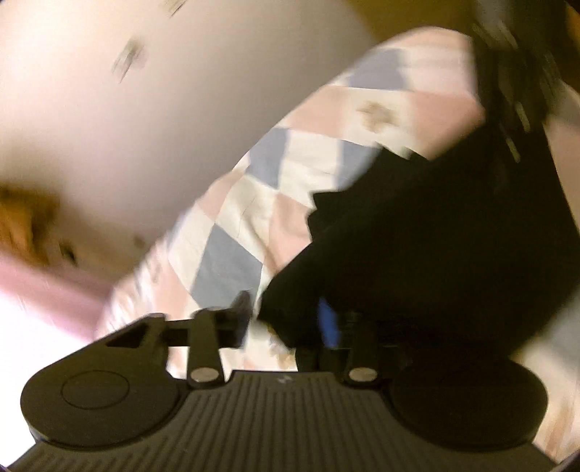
Input: Camera-to-surface at (266, 73) range? I need it in feet.
Output: 3.9
Input: Tell me the distance from the viewpoint to the surface at (132, 146). I need it in feet.
Output: 4.2
Input: Estimate the distance from the camera to the surface at (343, 43). I need it in feet.
Output: 3.8
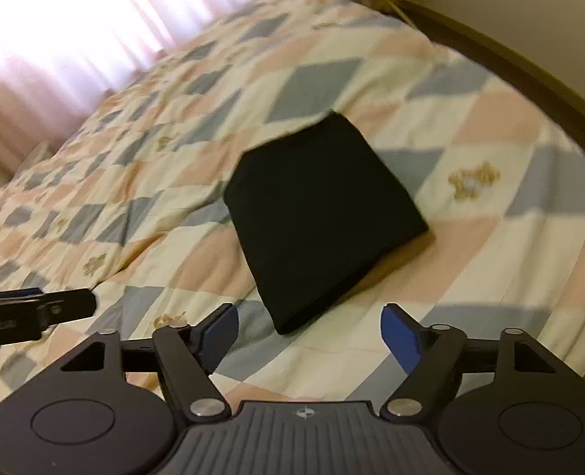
Input: Camera-to-surface at (60, 220) range? I need it in feet.
Output: 2.9
Input: Tell me the distance from the viewpoint to the surface at (298, 157). I need it in feet.
Output: 1.6
Input: Estimate the distance from the camera to the surface at (155, 194). I need it in feet.
Output: 2.3
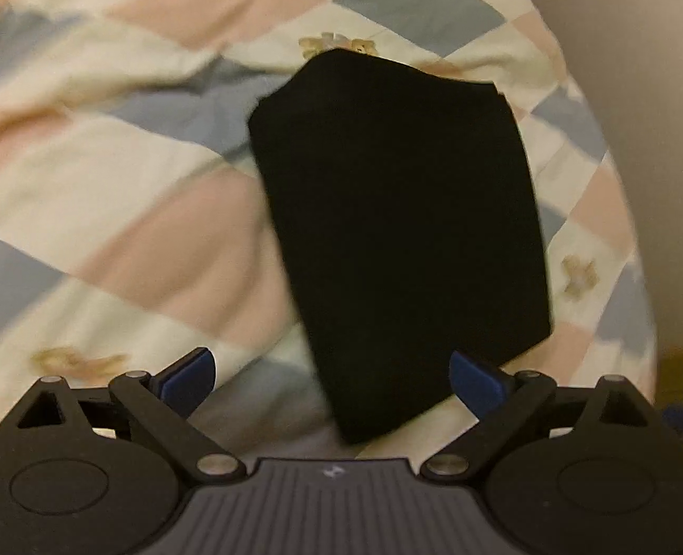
Input: Camera-to-surface at (455, 54) range? I need it in feet.
Output: 1.3
Input: Tell me the distance from the viewpoint to the surface at (168, 353). I need it in feet.
Output: 0.7
Input: Estimate the distance from the camera to the surface at (520, 120). I need it in feet.
Output: 1.4
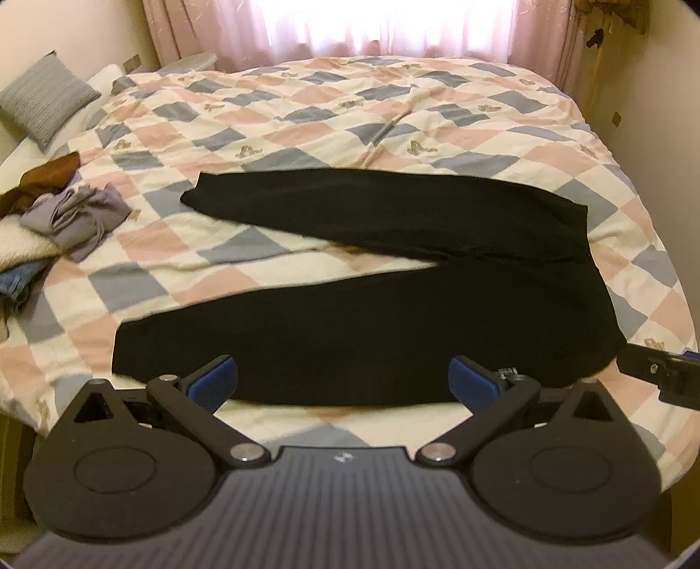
Input: Camera-to-surface at (310, 184) range? I need it in feet.
Output: 2.3
Input: Tell me the distance from the viewpoint to the surface at (296, 292). I need it in feet.
Output: 1.8
Input: Estimate the distance from the camera to the surface at (89, 365). I need it in feet.
Output: 1.6
